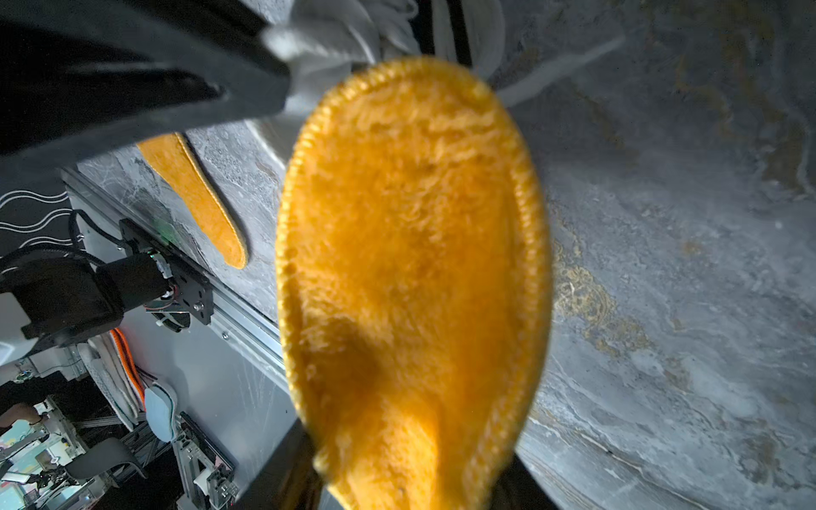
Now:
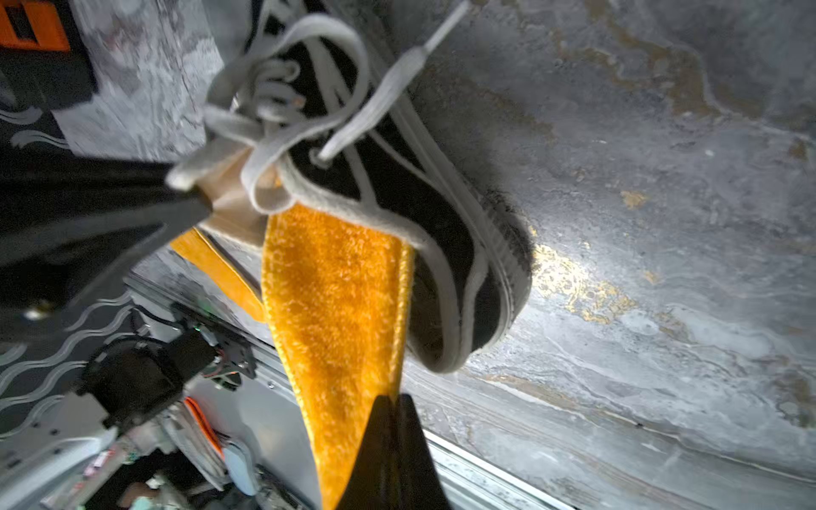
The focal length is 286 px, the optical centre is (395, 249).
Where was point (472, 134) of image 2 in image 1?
[552, 136]
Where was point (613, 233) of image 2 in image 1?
[657, 275]
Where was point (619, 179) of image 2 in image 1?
[683, 225]
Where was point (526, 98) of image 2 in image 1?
[623, 117]
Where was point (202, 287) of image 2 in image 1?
[169, 211]
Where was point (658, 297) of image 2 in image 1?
[674, 343]
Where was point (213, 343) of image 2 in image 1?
[167, 276]
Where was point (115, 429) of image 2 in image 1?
[35, 341]
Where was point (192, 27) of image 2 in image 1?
out of view
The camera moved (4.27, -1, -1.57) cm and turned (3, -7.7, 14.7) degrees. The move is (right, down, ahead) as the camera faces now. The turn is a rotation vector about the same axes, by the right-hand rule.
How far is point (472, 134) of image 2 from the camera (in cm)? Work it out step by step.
In image 1: (552, 136)
Lens distortion: small
With the camera's turn undone = (552, 136) rotated by (-3, 7.7, -14.7) degrees = (566, 102)
Shift in x = 566 - 472 = 94 px
Pixels from centre = 566 - 395 = 171 px
Depth = (focal length * move right - pixels from centre * move ahead) / shift = (286 * 4.27 - 171 * (-1.57)) / 94 = (1221.22 - (-268.47)) / 94 = 1489.69 / 94 = 15.8 cm
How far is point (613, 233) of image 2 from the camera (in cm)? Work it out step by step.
In image 1: (657, 275)
Lens distortion: small
With the camera's turn undone = (657, 275) rotated by (-3, 7.7, -14.7) degrees = (738, 212)
Shift in x = 738 - 613 = 125 px
Pixels from centre = 738 - 395 = 343 px
Depth = (focal length * move right - pixels from centre * move ahead) / shift = (286 * 4.27 - 343 * (-1.57)) / 125 = (1221.22 - (-538.51)) / 125 = 1759.73 / 125 = 14.1 cm
